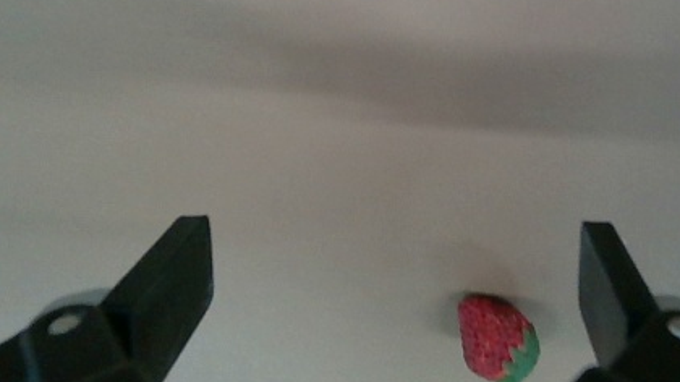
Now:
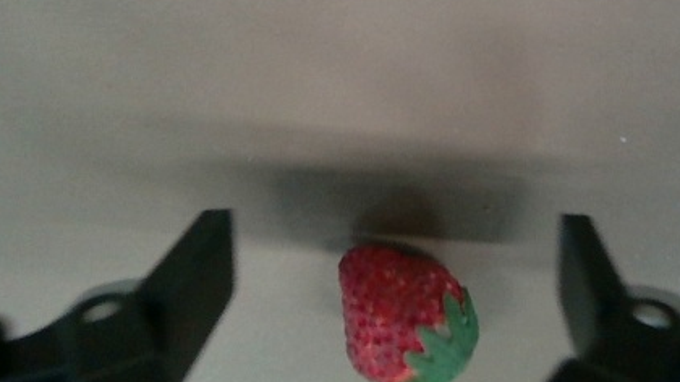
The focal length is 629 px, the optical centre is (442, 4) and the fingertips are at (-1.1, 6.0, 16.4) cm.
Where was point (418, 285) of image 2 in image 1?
[507, 324]
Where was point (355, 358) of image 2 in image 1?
[472, 365]
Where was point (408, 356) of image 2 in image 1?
[504, 364]
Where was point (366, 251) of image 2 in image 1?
[474, 301]
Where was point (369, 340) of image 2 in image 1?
[482, 355]
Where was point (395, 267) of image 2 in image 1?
[493, 312]
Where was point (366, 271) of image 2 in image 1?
[476, 313]
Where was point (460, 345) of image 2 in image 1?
[531, 357]
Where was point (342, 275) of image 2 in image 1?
[460, 314]
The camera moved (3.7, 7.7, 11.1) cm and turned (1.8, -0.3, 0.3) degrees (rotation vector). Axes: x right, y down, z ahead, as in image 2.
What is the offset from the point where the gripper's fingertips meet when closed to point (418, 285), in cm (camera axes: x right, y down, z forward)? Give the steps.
Match in image 1: (507, 324)
Lens distortion: small
Corrected for the turn = (507, 324) rotated by (-1.8, 0.3, -0.3) degrees = (513, 349)
Disparity in x = 513 - 418 = 95 px
Pixels from centre = 513 - 442 = 71 px
Depth = (focal length * move right - pixels from centre * move ahead) / disparity = (629 * 3.7 - 71 * 11.1) / 95 = (2327.3 - 788.1) / 95 = 1539.2 / 95 = 16.2 cm
Right of the camera = (x - centre x) * depth / focal length = (418 - 442) * 16.2 / 629 = -0.6 cm
Down from the camera = (y - centre y) * depth / focal length = (285 - 4) * 16.2 / 629 = 7.2 cm
Offset = (right, down, depth) - fingertips = (-0.6, 7.2, 16.2) - (-1.1, 6.0, 16.4) = (0.5, 1.2, -0.2) cm
Between the fingers? maybe
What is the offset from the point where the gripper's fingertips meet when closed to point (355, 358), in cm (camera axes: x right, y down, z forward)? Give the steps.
Match in image 1: (472, 365)
Lens distortion: small
Corrected for the turn = (472, 365) rotated by (-1.8, 0.3, -0.3) degrees = (478, 392)
Disparity in x = 478 - 355 = 123 px
Pixels from centre = 478 - 442 = 36 px
Depth = (focal length * move right - pixels from centre * move ahead) / disparity = (629 * 3.7 - 36 * 11.1) / 123 = (2327.3 - 399.6) / 123 = 1927.7 / 123 = 15.7 cm
Right of the camera = (x - centre x) * depth / focal length = (355 - 442) * 15.7 / 629 = -2.2 cm
Down from the camera = (y - centre y) * depth / focal length = (358 - 4) * 15.7 / 629 = 8.8 cm
Offset = (right, down, depth) - fingertips = (-2.2, 8.8, 15.7) - (-1.1, 6.0, 16.4) = (-1.1, 2.8, -0.7) cm
Between the fingers? no
